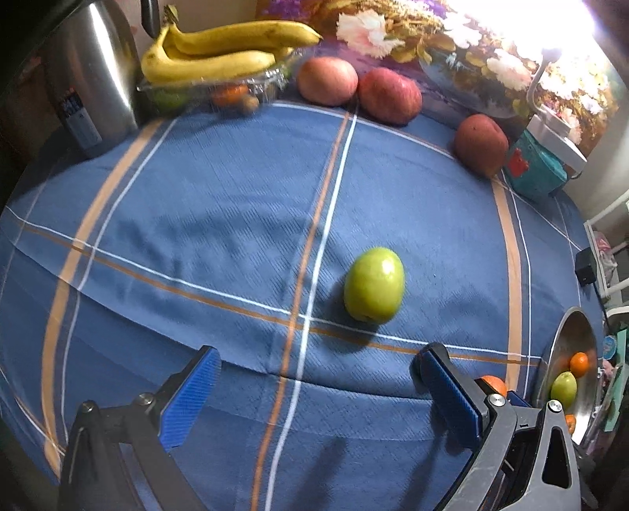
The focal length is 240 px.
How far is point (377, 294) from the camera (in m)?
0.136
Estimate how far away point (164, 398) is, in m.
0.064
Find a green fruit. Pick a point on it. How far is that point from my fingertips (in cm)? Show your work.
Where the fingertips would meet: pixel (317, 339), depth ≈ 13.1 cm
Green fruit: pixel (374, 281), depth ≈ 13.8 cm
Forward = object depth - fingertip depth = 13.8 - 13.1 = 0.7 cm
Right of the fingertips ≈ 3.3 cm
Down from the fingertips ≈ -3.2 cm
Distance = √(forward² + right² + down²) = √(0.7² + 3.3² + (-3.2)²) = 4.6 cm
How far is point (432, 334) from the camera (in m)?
0.167
